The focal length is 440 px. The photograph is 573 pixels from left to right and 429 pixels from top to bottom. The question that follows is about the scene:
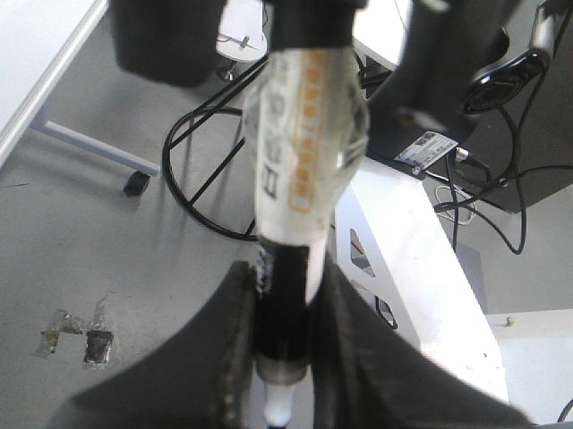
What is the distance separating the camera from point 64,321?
0.901m

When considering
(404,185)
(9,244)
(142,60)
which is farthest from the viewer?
(9,244)

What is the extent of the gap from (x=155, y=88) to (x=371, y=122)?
1.040 metres

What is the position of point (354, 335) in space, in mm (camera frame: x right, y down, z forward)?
(13, 26, 82)

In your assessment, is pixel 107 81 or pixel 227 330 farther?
pixel 107 81

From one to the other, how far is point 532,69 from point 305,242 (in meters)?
0.326

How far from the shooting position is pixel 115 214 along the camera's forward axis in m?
1.066

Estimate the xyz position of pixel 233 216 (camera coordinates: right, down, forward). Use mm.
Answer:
(-152, 62, 1230)

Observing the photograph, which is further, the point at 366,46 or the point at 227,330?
the point at 366,46

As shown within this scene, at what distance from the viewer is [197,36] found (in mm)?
97

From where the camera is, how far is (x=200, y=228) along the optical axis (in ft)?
3.805

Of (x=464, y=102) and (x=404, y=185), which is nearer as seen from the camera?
(x=464, y=102)

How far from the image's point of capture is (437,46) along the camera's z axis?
153mm

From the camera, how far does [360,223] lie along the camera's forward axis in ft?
1.438

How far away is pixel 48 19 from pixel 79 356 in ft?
2.296

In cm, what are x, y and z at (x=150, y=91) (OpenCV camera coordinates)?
(-40.4, -30.6, 130.6)

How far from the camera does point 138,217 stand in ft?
3.574

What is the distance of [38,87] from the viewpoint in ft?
1.287

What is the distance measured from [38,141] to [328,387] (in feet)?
3.772

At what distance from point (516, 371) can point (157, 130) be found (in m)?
1.041

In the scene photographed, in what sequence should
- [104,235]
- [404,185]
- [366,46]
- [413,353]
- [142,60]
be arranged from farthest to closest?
[104,235]
[366,46]
[404,185]
[142,60]
[413,353]

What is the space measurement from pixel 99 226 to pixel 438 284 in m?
0.821

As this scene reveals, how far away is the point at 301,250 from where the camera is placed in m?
0.094
